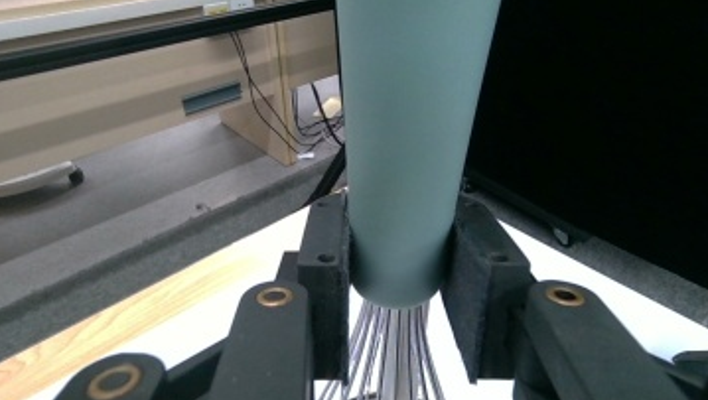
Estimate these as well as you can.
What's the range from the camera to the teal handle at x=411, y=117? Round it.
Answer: 7 cm.
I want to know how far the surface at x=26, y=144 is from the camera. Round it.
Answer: 118 cm.
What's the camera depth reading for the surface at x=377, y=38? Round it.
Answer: 7 cm.
